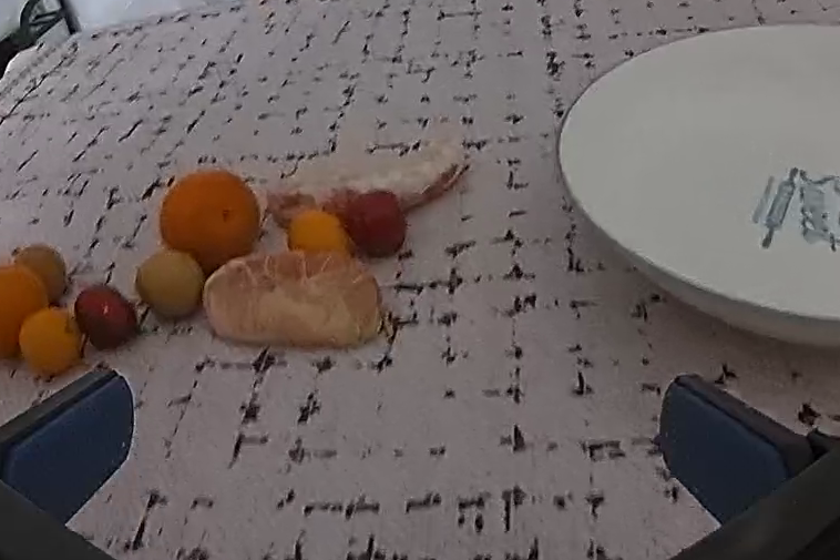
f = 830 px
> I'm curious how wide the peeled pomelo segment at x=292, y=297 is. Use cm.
3.5 centimeters
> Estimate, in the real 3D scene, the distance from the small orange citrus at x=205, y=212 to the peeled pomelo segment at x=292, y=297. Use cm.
6.2 centimeters
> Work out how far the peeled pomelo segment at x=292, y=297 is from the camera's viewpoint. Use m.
0.288 meters
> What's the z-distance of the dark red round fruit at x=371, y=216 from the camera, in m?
0.315 meters
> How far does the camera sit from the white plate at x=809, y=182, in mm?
299 millimeters
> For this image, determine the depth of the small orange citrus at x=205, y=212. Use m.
0.326 meters
